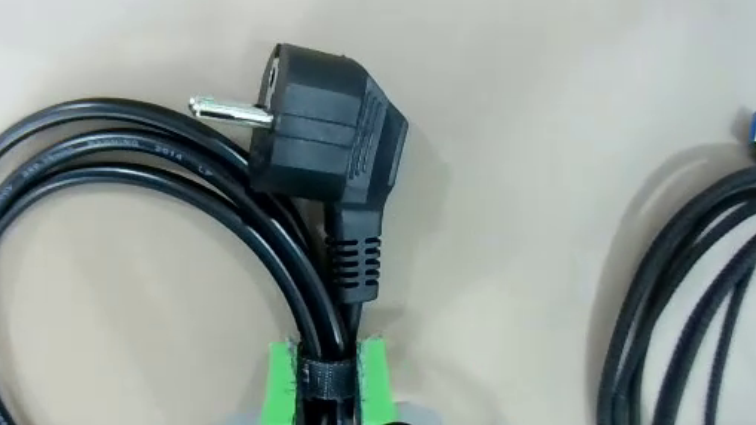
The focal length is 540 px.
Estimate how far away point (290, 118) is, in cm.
11.9
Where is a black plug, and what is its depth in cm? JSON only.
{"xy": [327, 141], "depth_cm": 12.2}
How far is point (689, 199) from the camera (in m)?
0.145
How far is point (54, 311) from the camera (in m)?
0.165
